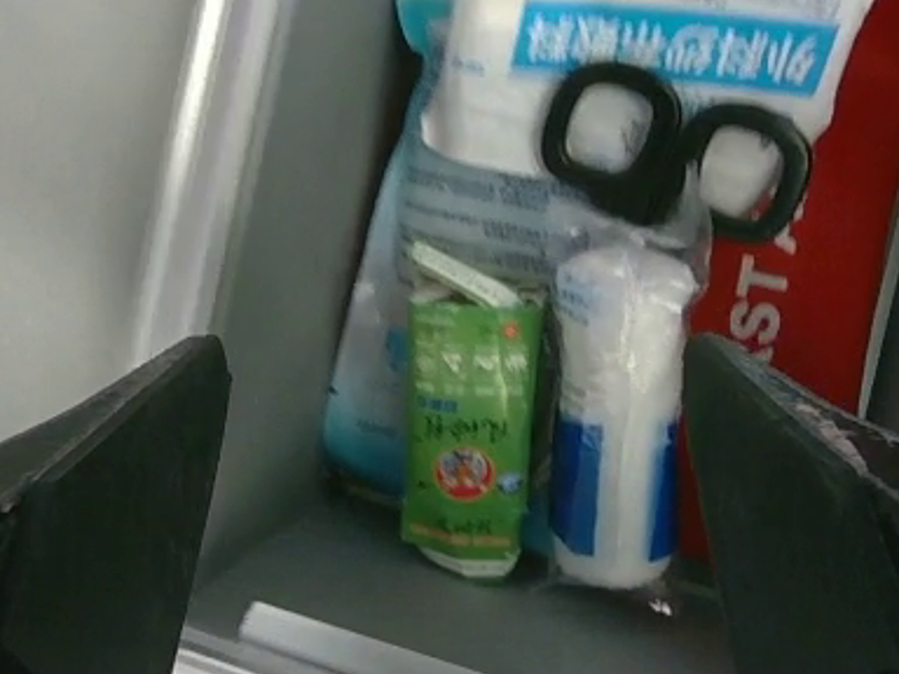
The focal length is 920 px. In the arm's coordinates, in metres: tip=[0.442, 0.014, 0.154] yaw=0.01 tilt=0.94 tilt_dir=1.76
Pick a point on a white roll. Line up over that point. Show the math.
White roll: at (623, 296)
Where the gripper would land: (529, 325)
Gap right in the picture ≈ 0.024 m
Gap up in the picture ≈ 0.008 m
Picture right, in the arm's axes = (cos(yaw), sin(yaw)) = (cos(0.01), sin(0.01)) = (1.000, 0.010)
Picture up, in the arm's axes = (-sin(yaw), cos(yaw)) = (-0.010, 1.000)
Move = gap right × picture right + gap up × picture up = 0.024 × (1.000, 0.010) + 0.008 × (-0.010, 1.000) = (0.024, 0.008) m
Goal = tip + move = (0.442, 0.014) + (0.024, 0.008) = (0.466, 0.022) m
Distance to move = √(0.024² + 0.008²) = 0.025 m
Already lined up (within 0.02 m)? 0.025 ≥ 0.02, so no
